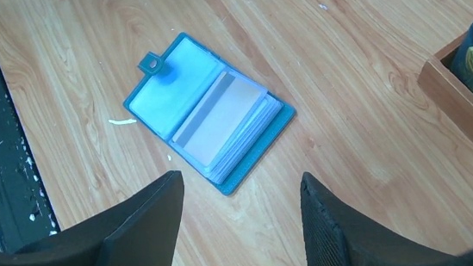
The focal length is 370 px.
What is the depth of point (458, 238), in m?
0.294
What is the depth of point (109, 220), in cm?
9.4
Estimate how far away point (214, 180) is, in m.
0.337
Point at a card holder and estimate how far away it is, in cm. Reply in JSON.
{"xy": [216, 116], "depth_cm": 35.3}
